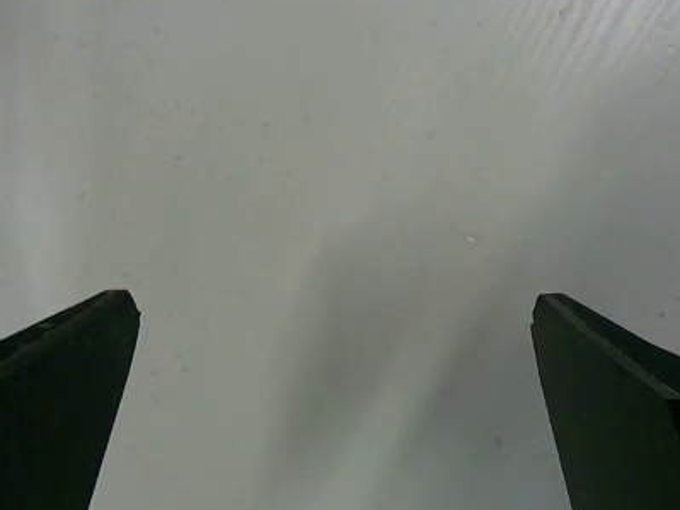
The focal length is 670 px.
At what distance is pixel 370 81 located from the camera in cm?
22.8

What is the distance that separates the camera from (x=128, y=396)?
316 mm

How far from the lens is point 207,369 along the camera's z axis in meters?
0.292

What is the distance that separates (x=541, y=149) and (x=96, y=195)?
7.46 inches

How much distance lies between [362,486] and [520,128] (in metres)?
0.158

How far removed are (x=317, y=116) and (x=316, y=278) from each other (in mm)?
62

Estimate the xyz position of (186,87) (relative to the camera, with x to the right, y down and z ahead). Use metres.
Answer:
(-0.060, -0.065, 0.260)

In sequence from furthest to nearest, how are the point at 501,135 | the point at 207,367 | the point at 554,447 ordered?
the point at 207,367
the point at 554,447
the point at 501,135

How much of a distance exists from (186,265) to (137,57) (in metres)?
0.087

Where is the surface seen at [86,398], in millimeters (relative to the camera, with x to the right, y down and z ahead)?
(-47, 27, 126)

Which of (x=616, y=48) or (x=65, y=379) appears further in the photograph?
(x=616, y=48)

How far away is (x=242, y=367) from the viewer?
28.4 cm

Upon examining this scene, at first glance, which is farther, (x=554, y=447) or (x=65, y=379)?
(x=554, y=447)

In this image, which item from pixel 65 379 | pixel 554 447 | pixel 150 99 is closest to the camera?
pixel 65 379

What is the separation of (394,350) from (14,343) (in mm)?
162

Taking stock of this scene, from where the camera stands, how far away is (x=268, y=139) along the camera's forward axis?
0.251 m

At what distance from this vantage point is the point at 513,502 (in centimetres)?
24.9

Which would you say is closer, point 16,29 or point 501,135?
point 501,135

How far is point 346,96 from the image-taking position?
0.766ft

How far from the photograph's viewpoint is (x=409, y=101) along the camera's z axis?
0.225 meters

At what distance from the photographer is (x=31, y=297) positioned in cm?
32.6

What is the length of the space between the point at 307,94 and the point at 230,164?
0.044 metres

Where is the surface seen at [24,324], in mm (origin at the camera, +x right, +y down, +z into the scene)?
(-155, 34, 332)
